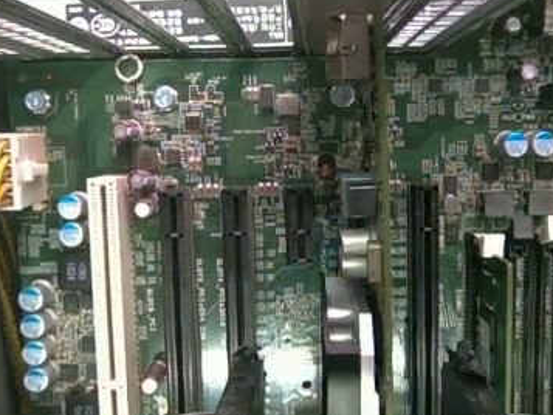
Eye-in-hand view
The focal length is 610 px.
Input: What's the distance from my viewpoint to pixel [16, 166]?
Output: 18.5 centimeters.
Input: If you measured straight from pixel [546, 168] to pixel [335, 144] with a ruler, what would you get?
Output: 7.2 centimeters.
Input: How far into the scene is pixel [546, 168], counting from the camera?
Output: 19.9 centimeters.
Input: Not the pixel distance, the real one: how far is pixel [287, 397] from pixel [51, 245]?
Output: 9.5 centimeters.
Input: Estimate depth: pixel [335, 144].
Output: 20.2 centimeters.
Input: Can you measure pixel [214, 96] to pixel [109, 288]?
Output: 7.1 centimeters.
